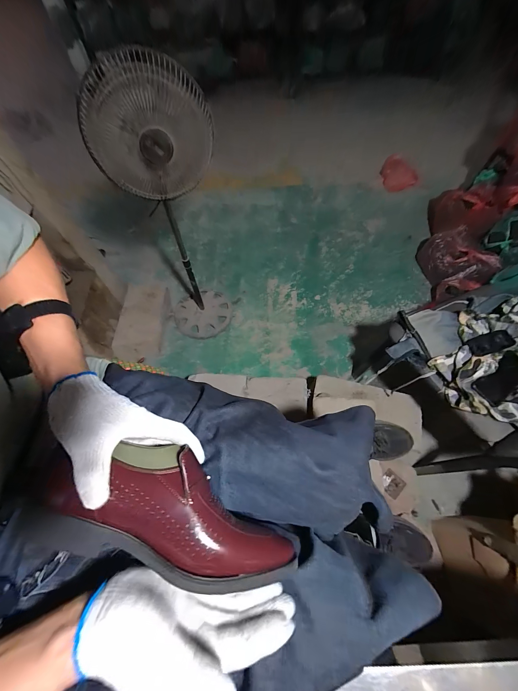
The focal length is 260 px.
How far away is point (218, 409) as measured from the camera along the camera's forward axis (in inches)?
14.48

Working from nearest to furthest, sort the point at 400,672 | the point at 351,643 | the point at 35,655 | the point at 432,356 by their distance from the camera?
the point at 35,655 < the point at 351,643 < the point at 400,672 < the point at 432,356

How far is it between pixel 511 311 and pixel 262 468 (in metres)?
0.916

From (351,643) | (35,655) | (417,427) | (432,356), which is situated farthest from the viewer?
(417,427)

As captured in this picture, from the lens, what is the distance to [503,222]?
1329 millimetres

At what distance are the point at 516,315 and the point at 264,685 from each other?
3.266 feet

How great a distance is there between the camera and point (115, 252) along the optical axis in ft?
5.193

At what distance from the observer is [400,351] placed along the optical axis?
776mm

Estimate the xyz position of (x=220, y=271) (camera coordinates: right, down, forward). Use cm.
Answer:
(-21.6, -41.3, 143.7)

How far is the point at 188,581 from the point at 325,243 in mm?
1650

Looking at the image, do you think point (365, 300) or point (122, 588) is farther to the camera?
point (365, 300)

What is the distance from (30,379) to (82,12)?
2.321 metres

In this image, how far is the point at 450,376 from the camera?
0.721m

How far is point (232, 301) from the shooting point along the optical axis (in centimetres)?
138.1

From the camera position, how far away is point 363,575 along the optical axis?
374mm

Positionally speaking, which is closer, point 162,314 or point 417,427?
point 417,427

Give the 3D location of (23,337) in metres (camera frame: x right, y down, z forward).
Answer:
(-0.270, -0.009, 0.297)

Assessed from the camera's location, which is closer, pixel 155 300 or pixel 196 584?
pixel 196 584

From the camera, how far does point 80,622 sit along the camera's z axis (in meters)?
0.210

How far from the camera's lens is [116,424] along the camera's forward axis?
10.81 inches

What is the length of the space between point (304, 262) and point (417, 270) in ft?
2.076

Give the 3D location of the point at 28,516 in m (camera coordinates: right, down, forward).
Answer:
(-0.253, 0.187, 0.284)

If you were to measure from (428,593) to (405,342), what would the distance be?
1.922 ft
